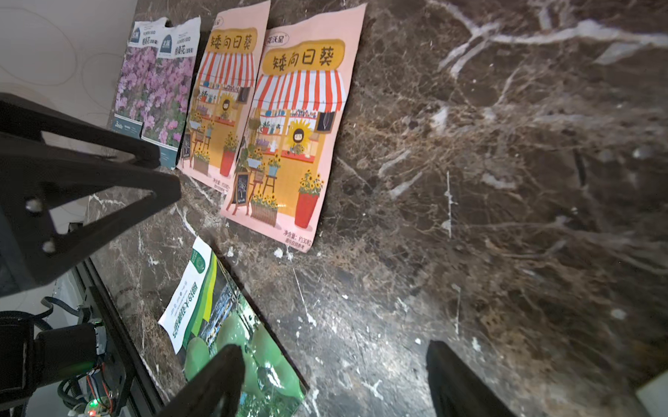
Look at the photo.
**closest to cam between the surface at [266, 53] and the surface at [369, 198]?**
The surface at [369, 198]

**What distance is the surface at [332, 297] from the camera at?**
176 millimeters

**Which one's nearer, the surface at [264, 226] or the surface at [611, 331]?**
The surface at [611, 331]

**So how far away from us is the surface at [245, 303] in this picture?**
216 millimeters

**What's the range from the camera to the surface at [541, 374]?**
113 millimeters

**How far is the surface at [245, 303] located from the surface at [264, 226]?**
65 millimeters

